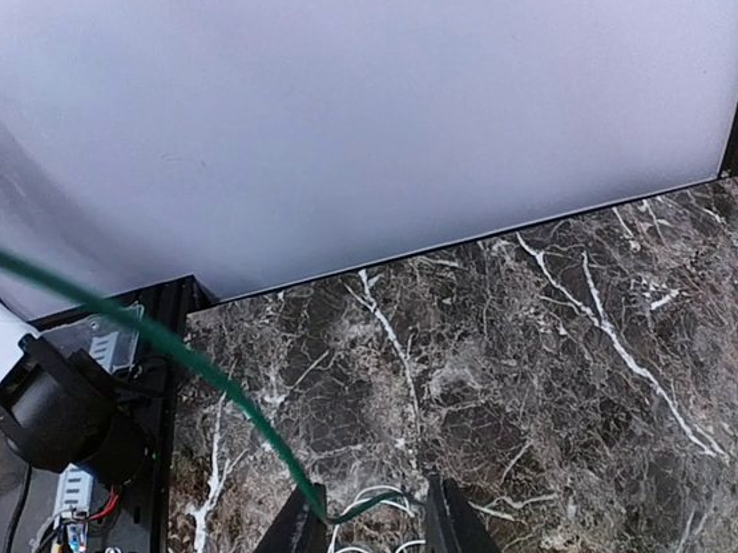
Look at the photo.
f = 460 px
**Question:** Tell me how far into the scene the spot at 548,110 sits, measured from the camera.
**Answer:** 40.9 centimetres

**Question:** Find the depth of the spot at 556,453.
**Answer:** 28.9 centimetres

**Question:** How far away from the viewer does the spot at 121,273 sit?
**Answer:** 48.3 centimetres

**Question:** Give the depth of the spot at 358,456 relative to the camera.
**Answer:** 32.0 centimetres

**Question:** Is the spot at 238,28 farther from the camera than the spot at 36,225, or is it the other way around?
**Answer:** the spot at 36,225

